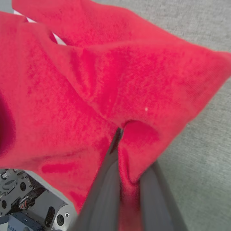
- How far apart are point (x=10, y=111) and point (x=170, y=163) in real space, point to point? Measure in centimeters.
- Roughly 15.2 cm.
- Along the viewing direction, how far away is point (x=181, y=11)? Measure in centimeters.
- Roughly 10.5 cm.
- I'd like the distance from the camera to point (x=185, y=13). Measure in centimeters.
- Roughly 10.4 cm.
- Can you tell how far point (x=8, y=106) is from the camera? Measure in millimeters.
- Roughly 157 mm.
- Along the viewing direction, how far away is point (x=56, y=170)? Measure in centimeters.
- Roughly 13.2 cm.
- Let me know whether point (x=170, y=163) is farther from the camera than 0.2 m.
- No.
